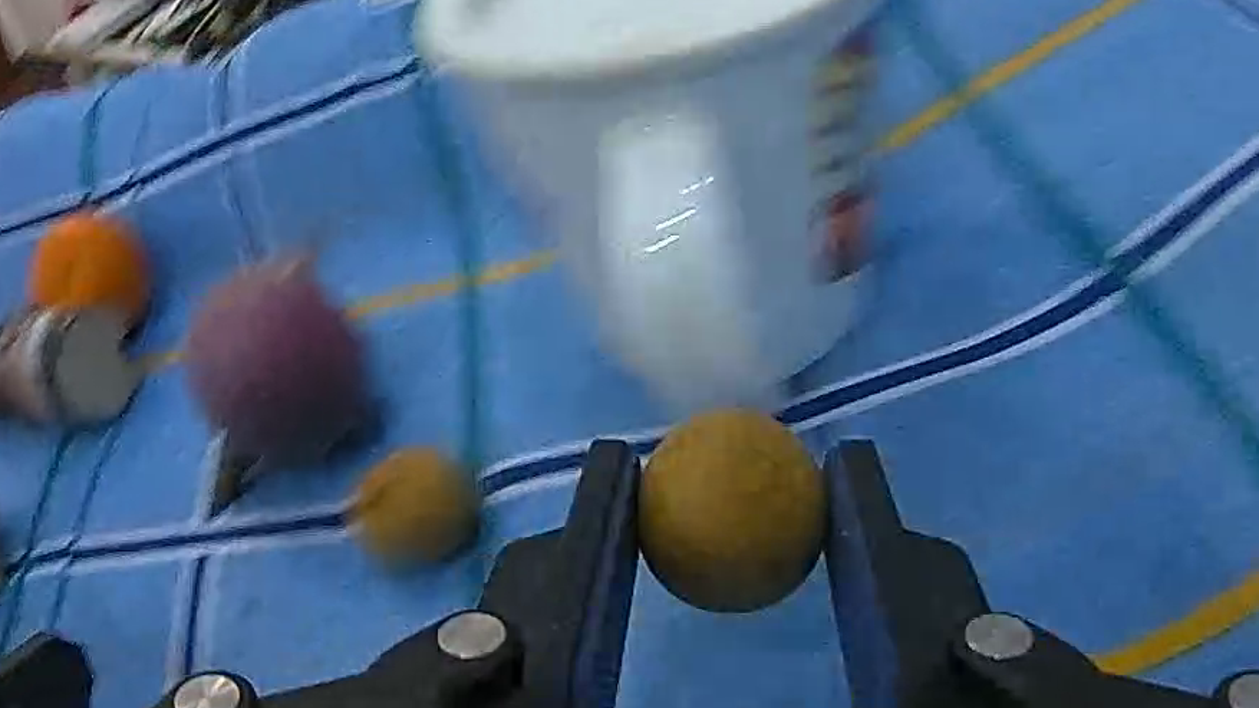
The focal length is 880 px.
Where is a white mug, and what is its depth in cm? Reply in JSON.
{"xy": [686, 141], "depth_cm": 14.8}
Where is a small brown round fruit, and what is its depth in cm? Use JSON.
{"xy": [732, 537], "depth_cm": 10.9}
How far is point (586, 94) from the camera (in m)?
0.149
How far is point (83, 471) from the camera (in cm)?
21.6
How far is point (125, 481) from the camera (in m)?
0.211
